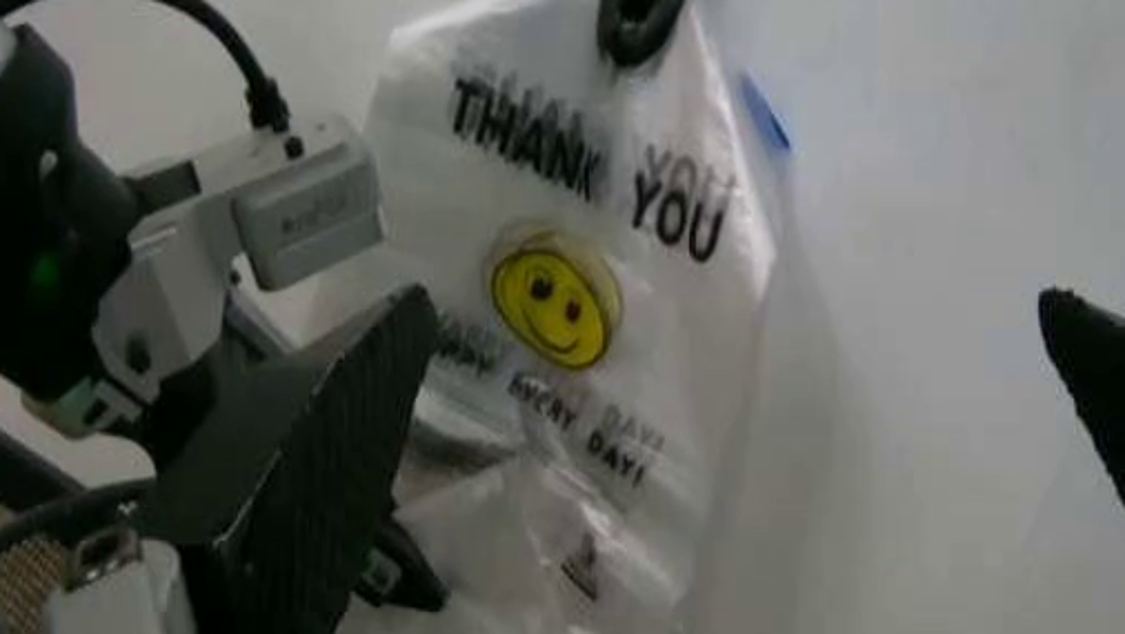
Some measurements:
How wide does the yellow smiley seen at (554,292) measure? A rough figure will do.

10 centimetres.

